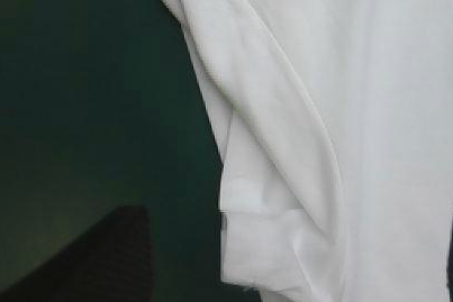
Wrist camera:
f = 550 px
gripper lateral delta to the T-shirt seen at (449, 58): right: 8.8 cm
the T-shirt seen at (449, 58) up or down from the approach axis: down
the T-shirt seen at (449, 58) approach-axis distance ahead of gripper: 21.0 cm
